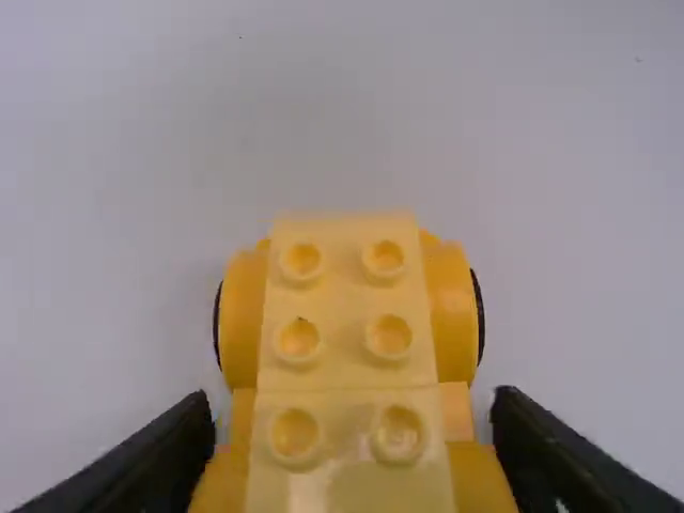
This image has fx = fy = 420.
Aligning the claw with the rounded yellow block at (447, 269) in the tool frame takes 0.021 meters to the right and 0.030 meters up.
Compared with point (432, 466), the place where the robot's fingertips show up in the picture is higher.
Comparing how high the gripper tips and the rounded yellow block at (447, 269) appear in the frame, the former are lower.
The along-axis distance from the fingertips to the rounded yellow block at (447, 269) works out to 0.012 meters.
